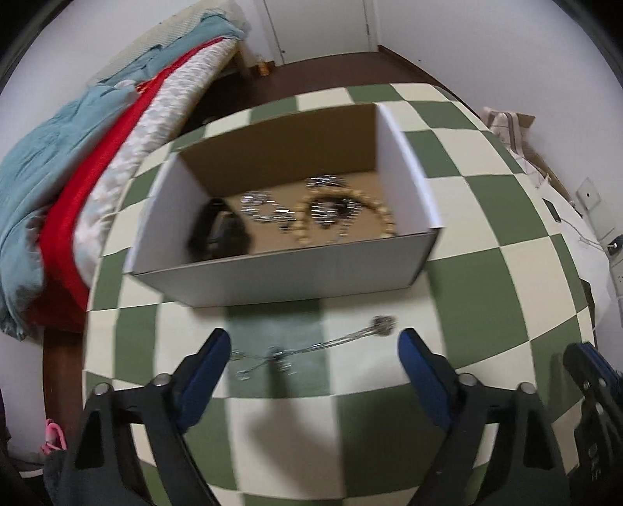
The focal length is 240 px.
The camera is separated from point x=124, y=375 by 0.164 m.
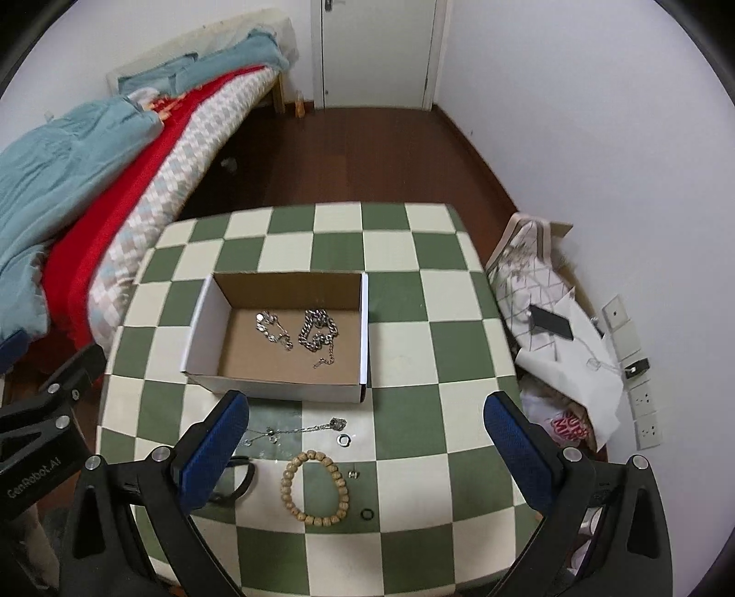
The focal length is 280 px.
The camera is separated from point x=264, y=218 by 0.442 m.
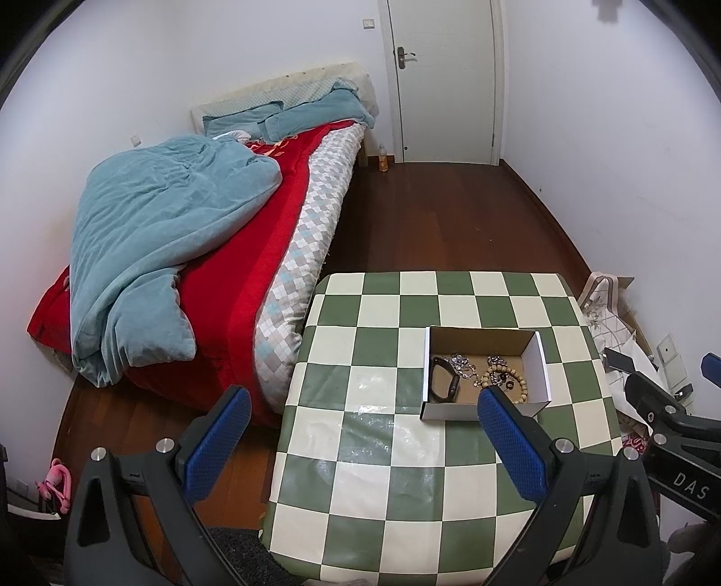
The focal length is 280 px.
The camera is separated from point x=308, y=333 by 0.508 m.
